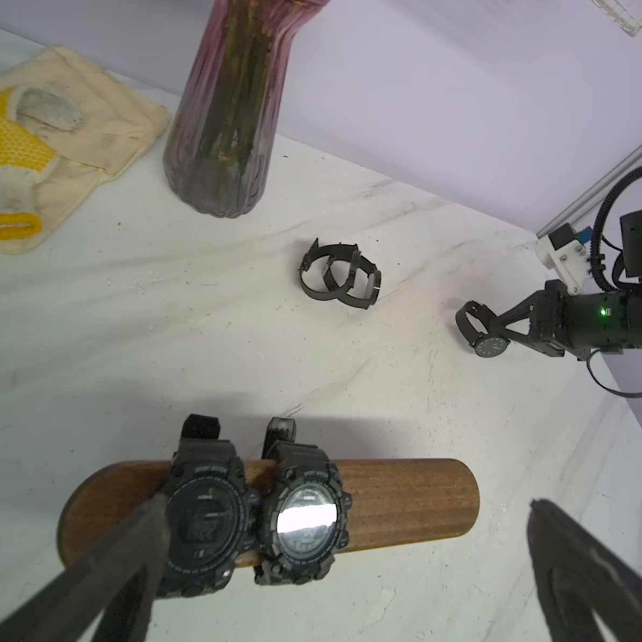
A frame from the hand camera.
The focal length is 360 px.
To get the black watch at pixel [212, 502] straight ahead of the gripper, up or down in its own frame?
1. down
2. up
1.
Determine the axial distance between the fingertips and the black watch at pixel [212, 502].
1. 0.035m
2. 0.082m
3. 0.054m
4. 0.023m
3.
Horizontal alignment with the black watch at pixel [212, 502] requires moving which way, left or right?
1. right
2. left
2.
